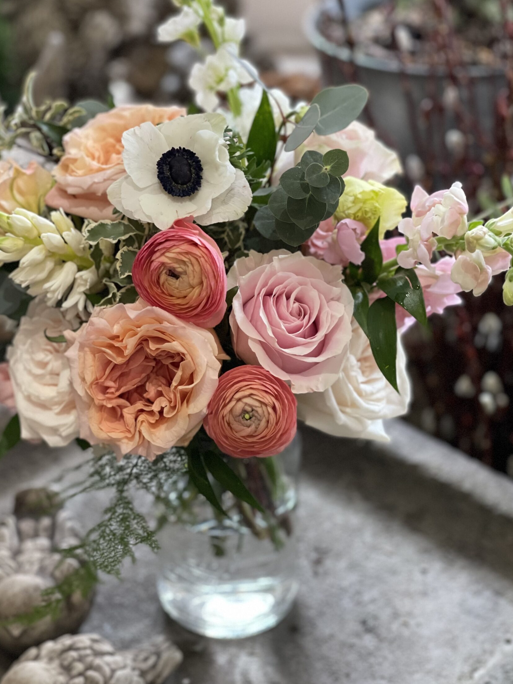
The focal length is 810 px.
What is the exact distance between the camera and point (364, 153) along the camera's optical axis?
65 centimetres

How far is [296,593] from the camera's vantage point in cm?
96

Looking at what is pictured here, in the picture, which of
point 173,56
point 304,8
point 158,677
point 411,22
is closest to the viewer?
point 158,677

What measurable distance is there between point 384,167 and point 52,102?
398mm

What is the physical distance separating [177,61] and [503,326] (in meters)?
1.57

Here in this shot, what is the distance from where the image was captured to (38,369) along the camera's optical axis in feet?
2.12

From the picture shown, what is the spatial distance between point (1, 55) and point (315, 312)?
179 centimetres

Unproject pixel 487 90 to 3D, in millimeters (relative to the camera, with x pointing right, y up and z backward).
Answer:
(432, 471, -1526)

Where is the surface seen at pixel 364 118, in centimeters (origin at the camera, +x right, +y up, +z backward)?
(20, 41, -151)

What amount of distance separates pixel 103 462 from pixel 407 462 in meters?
0.49

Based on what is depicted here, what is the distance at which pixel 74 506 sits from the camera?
1.09 meters

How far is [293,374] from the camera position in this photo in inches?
23.2

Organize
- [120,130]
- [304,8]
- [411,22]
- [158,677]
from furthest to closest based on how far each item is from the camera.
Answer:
[304,8] → [411,22] → [158,677] → [120,130]

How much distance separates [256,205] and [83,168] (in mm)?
138

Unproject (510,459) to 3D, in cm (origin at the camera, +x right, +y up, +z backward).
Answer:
(39, -18, -126)

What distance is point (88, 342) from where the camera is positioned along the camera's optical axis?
58 centimetres

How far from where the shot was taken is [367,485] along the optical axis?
43.3 inches

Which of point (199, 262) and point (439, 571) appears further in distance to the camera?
point (439, 571)

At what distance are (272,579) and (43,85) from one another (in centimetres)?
126

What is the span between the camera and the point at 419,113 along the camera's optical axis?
158cm

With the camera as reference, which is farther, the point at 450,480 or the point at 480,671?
the point at 450,480

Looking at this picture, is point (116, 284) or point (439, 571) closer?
point (116, 284)

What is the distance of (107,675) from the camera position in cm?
77
